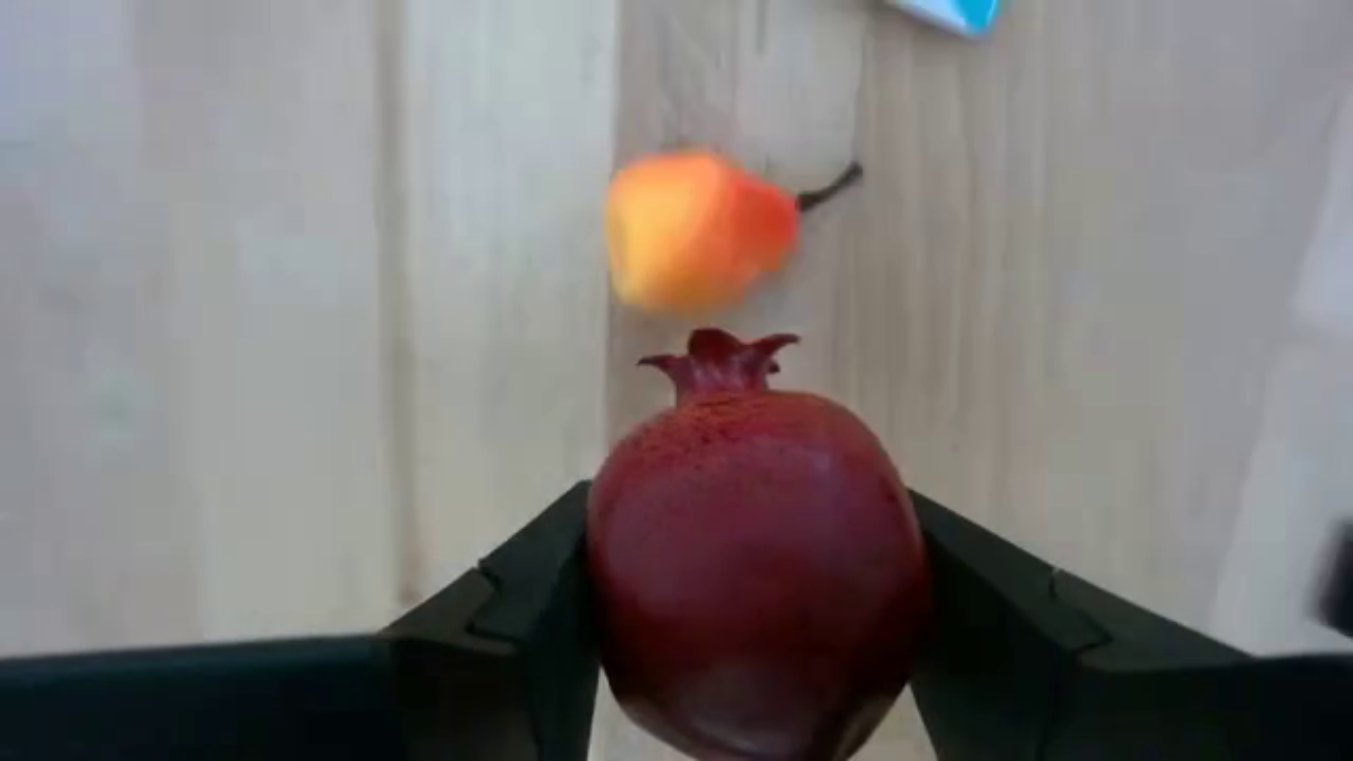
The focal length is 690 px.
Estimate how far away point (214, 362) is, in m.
0.146
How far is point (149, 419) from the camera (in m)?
0.150
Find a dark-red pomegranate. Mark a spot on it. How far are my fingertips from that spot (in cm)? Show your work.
Where the fingertips would meet: at (745, 507), depth ≈ 11.0 cm
Dark-red pomegranate: at (757, 550), depth ≈ 7.3 cm
Forward = object depth - fingertip depth = 7.3 - 11.0 = -3.7 cm
Right of the fingertips ≈ -0.2 cm
Down from the fingertips ≈ -0.2 cm
Straight-line distance = √(forward² + right² + down²) = √((-3.7)² + (-0.2)² + (-0.2)²) = 3.7 cm
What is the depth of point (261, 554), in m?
0.157
